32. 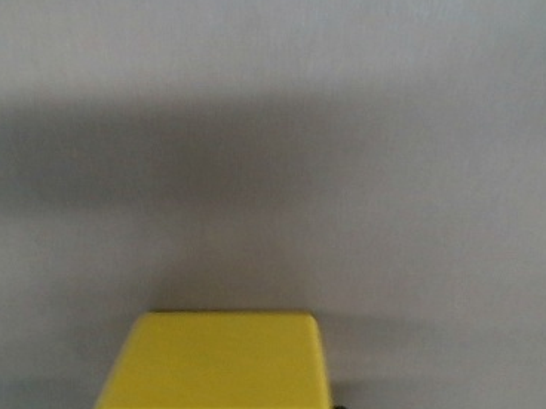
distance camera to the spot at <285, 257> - 161 mm
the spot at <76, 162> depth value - 154 mm
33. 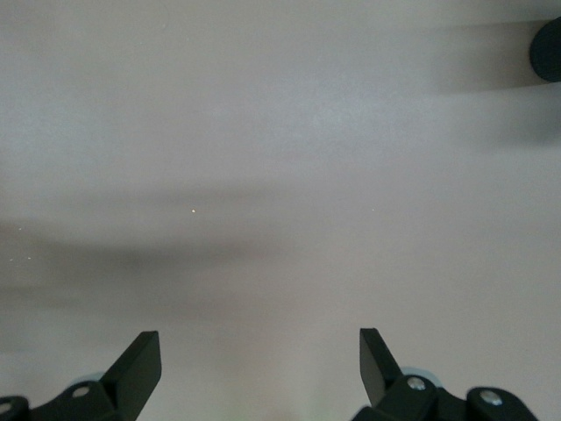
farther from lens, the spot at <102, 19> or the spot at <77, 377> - the spot at <77, 377>
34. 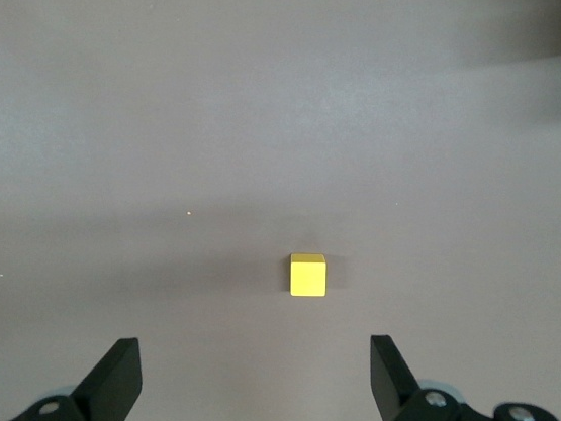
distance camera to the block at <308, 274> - 556 mm
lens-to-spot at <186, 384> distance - 640 mm
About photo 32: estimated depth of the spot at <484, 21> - 146 mm
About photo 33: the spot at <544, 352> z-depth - 639 mm
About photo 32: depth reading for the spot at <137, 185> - 156 mm
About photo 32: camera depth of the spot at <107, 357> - 169 mm
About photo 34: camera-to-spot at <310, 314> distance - 617 mm
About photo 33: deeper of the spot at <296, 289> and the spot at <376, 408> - the spot at <296, 289>
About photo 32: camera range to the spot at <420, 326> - 167 mm
